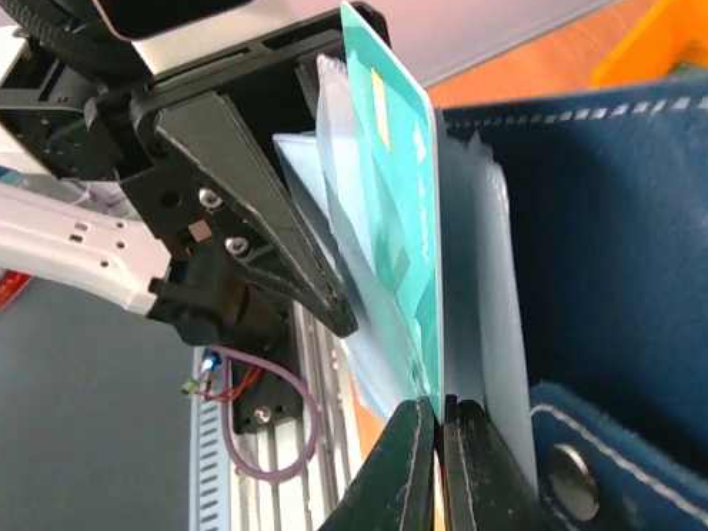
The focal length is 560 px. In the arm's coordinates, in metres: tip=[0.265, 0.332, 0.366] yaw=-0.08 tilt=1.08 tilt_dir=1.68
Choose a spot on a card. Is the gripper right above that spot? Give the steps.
Card: at (394, 220)
Where the gripper would land: (439, 429)
Gap right in the image ≈ -0.003 m
Gap up in the image ≈ 0.034 m
Image right, in the arm's axes = (cos(yaw), sin(yaw)) = (cos(-0.08), sin(-0.08)) = (0.997, -0.080)
Image up, in the arm's axes = (-sin(yaw), cos(yaw)) = (0.080, 0.997)
Move = gap right · image right + gap up · image up = -0.003 · (0.997, -0.080) + 0.034 · (0.080, 0.997) = (0.000, 0.034) m
New position = tip + move = (0.265, 0.332) + (0.000, 0.034) = (0.265, 0.366) m
Distance to move = √(0.000² + 0.034²) = 0.034 m
Lined up (within 0.02 m)? 0.034 ≥ 0.02, so no
